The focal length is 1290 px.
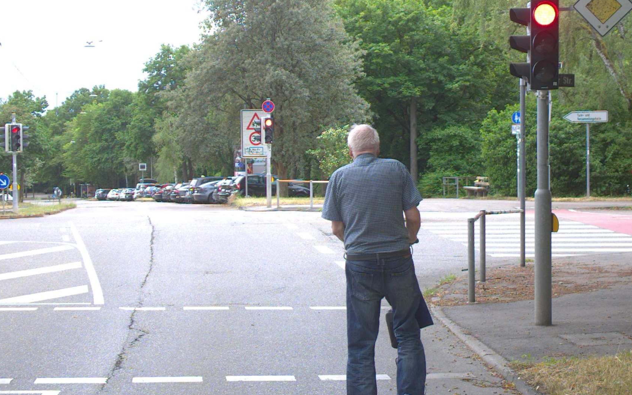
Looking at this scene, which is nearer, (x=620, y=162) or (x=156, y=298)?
(x=156, y=298)

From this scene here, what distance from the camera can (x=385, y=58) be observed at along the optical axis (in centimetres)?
6039

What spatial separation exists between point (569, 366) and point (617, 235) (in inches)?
710

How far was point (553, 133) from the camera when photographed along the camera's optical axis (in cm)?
4375

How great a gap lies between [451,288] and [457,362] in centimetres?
627

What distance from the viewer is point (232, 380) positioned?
9.60 metres

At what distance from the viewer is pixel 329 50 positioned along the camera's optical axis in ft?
172

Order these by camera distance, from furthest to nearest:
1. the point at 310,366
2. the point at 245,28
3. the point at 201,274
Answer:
the point at 245,28 → the point at 201,274 → the point at 310,366

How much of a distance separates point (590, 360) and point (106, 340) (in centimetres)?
441

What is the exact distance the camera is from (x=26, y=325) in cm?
1288

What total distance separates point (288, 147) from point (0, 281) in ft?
118

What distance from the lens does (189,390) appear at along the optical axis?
916 cm

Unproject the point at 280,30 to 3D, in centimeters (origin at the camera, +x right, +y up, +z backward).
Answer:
(-142, 662, -5140)

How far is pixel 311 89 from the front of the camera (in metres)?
50.7

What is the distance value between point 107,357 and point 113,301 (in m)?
4.27

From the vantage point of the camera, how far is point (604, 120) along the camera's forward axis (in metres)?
41.8

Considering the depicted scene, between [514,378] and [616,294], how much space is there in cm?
633

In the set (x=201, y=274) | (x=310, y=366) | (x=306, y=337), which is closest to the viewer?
(x=310, y=366)

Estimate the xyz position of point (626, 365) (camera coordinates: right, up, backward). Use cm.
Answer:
(212, -114, -878)

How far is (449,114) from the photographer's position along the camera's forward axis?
2418 inches

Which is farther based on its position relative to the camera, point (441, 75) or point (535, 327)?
point (441, 75)

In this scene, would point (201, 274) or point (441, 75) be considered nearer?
point (201, 274)

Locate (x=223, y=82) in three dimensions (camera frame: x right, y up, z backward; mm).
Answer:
(-3779, 4663, -52911)
